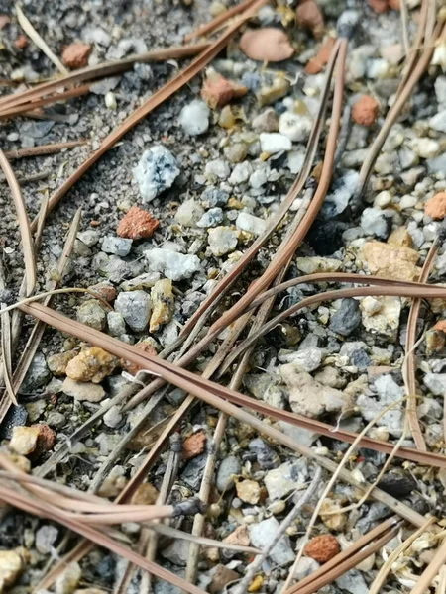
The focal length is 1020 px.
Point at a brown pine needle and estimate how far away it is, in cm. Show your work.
Position in the image: (39, 40)
Edges: (15, 5), (65, 73)
Span in pixels = √((65 − 15)² + (73 − 5)²) = 84 px
Actual span ≈ 1.7 cm
Distance = focal length × actual span / span in pixels = 1020 × 1.7 / 84 = 20.6 cm
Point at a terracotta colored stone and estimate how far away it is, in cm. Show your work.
Position in the image: (390, 260)
Edges: (362, 250), (419, 270)
Span in pixels = √((419 − 362)² + (270 − 250)²) = 60 px
Actual span ≈ 1.1 cm
Distance = focal length × actual span / span in pixels = 1020 × 1.1 / 60 = 18.7 cm
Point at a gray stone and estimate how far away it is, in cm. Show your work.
Position in the image: (311, 393)
Edges: (279, 372), (340, 410)
Span in pixels = √((340 − 279)² + (410 − 372)²) = 72 px
Actual span ≈ 1.2 cm
Distance = focal length × actual span / span in pixels = 1020 × 1.2 / 72 = 17.0 cm
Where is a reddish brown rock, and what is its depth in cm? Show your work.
Position in the image: (266, 45)
Edges: (240, 41), (292, 48)
Span in pixels = √((292 − 240)² + (48 − 41)²) = 52 px
Actual span ≈ 1.1 cm
Distance = focal length × actual span / span in pixels = 1020 × 1.1 / 52 = 21.6 cm
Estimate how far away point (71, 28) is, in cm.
21.1
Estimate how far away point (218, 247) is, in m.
0.186
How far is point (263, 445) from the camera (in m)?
0.169
